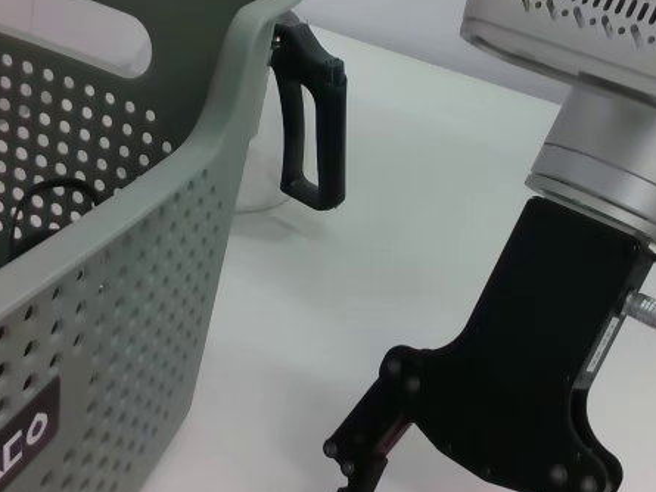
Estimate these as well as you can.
Which of the spot at (289,183) or the spot at (37,286) is the shorter distance from the camera?
=> spot at (37,286)
Which of the spot at (322,242) or the spot at (543,383) is the shorter distance from the camera?
=> spot at (543,383)
I'd like the distance from the camera to the spot at (90,363). I need it in centimeters. Leave out the unit.
=> 24.9
Quick one: depth of the spot at (603,64), in centimeters? Leave out the unit.
=> 25.5
how far is it the spot at (37,286) to the spot at (289,183)
I need it in centimeters. Leave out the unit.
=> 37.1
I'd like to know the distance between the spot at (552,444) and the spot at (322,242). I need it in centimeters. Leave out the unit.
=> 29.4
From the camera, how far is the spot at (552,444), in centimeters? Leave out the unit.
=> 28.3
Judging from the image, how far is the spot at (543,383) from the spot at (90,363), in centimeters? Leave out the unit.
=> 13.9
